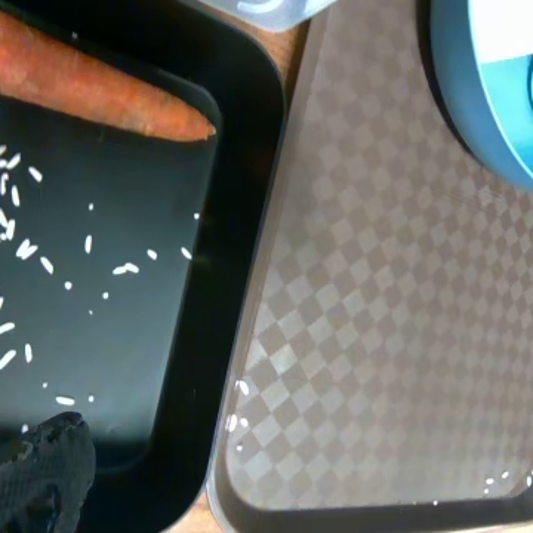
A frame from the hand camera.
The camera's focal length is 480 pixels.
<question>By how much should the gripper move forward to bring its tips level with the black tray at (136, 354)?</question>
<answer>~3.5 inches</answer>
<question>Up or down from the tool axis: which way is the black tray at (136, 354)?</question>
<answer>down</answer>
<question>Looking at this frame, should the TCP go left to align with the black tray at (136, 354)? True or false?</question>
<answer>true</answer>
